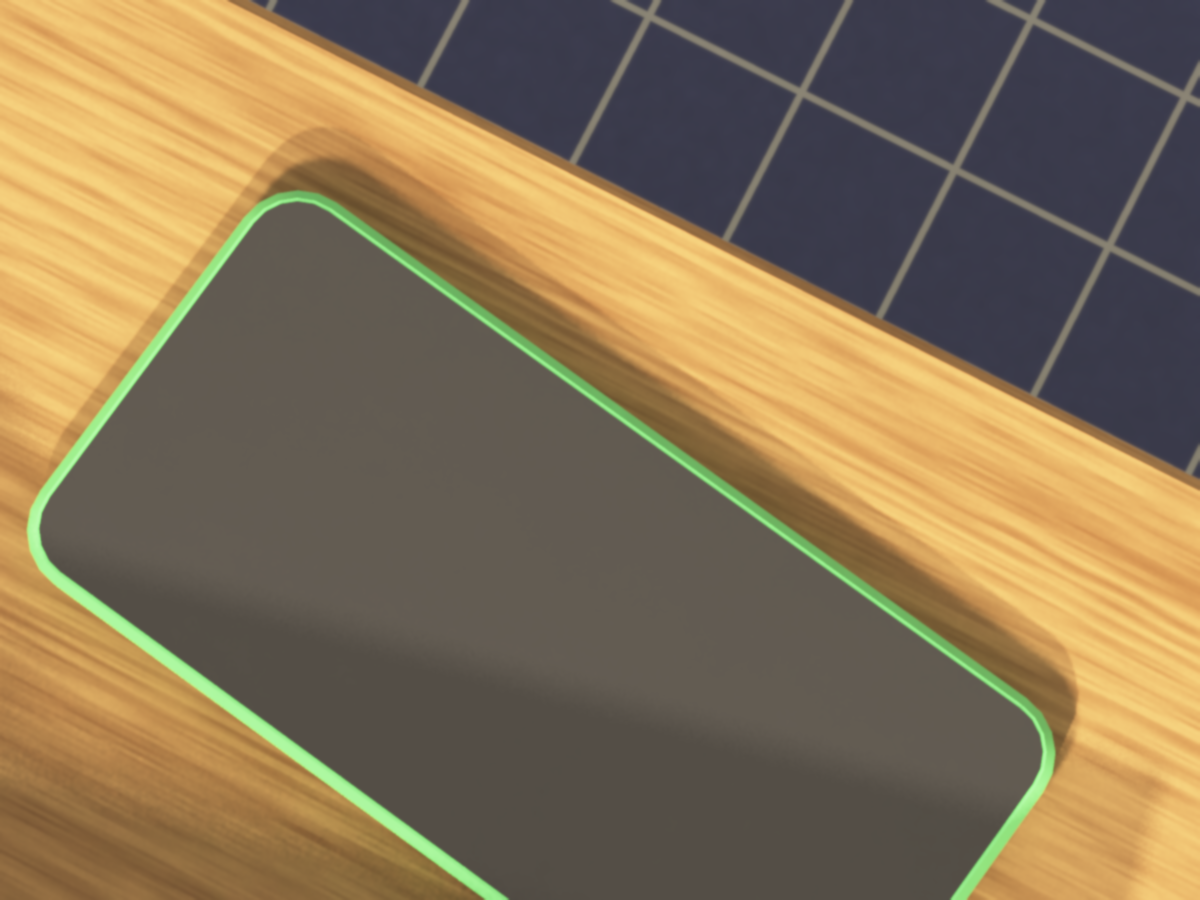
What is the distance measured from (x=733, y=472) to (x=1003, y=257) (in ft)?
2.563

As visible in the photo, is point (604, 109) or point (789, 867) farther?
point (604, 109)

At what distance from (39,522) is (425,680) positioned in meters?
0.067

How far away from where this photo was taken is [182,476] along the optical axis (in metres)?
0.795

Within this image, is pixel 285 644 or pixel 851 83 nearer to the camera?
pixel 285 644

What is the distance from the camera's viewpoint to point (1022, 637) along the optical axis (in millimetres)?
799

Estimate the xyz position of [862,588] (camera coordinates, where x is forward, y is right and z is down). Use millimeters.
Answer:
(793, 42, 22)

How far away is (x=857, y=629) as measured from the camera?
31.15 inches

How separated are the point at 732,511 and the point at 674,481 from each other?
0.010m

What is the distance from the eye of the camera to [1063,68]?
5.190ft

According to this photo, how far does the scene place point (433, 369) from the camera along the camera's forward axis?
797mm

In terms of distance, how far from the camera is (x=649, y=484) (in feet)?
2.607

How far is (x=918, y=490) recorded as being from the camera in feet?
2.632

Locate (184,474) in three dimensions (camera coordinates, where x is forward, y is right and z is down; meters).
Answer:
(0.795, -0.066, 0.004)

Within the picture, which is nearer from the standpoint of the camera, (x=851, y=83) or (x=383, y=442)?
(x=383, y=442)

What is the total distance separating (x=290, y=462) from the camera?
2.610ft

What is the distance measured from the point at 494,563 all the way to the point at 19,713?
8.0cm

